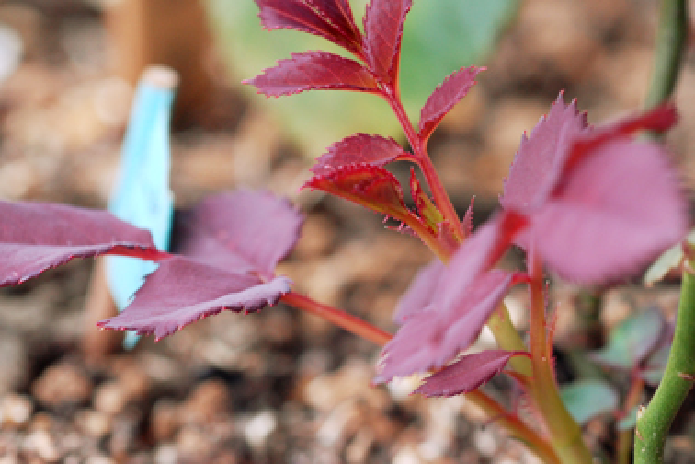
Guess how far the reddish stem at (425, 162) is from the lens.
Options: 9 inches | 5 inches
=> 9 inches
